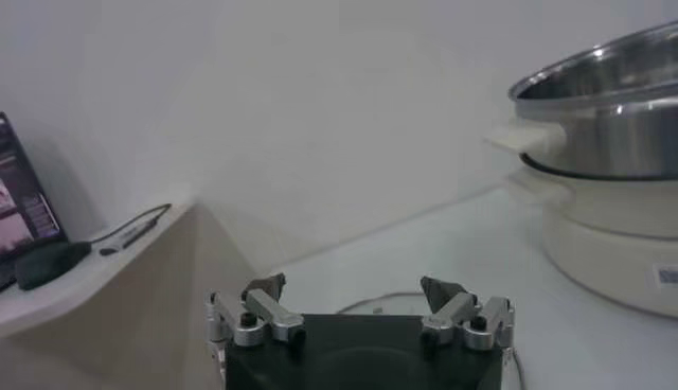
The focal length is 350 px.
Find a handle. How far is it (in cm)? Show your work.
Position in the image: (531, 137)
Edges: (491, 134), (566, 139)
Size in the image = sqrt((566 - 491)**2 + (139 - 134)**2) = 75 px
Real size ~ 7.2 cm
Depth = focal length * real size / size in the image = 350 * 7.2 / 75 = 33.6 cm
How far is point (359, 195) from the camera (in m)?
0.690
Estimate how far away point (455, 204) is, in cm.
68.4
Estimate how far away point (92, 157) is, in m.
0.665
